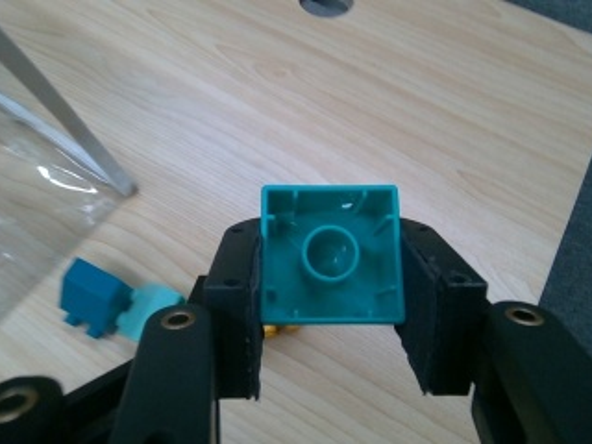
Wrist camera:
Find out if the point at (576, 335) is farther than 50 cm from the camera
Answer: yes
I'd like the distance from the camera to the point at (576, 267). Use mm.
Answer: 942 mm
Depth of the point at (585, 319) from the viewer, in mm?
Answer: 893 mm
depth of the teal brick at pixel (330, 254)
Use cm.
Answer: 9.9 cm
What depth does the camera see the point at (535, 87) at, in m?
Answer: 0.323 m
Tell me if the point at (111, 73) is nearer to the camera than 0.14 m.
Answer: no
